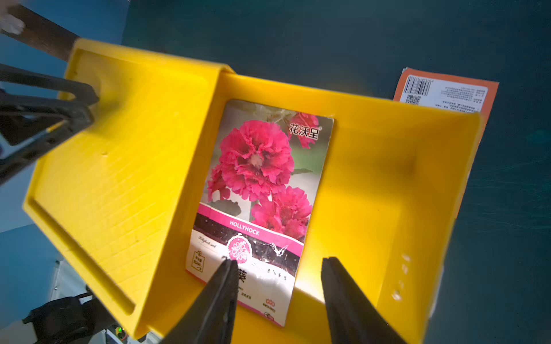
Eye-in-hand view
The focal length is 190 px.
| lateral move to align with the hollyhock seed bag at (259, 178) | 2 cm to the left. |
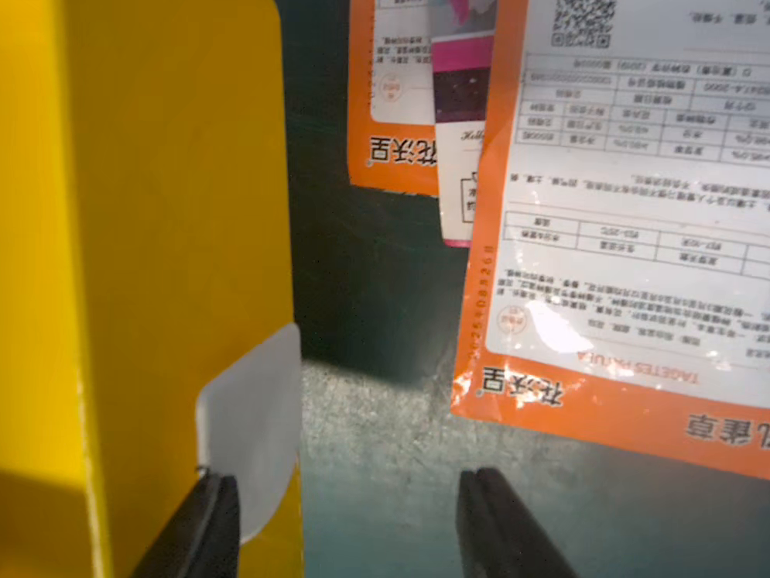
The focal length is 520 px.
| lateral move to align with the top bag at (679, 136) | 10 cm to the right. |
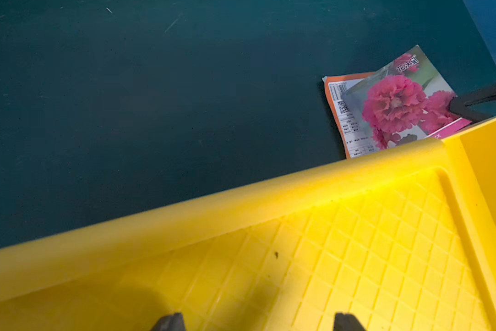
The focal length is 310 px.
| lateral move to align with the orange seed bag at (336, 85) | 10 cm to the right. |
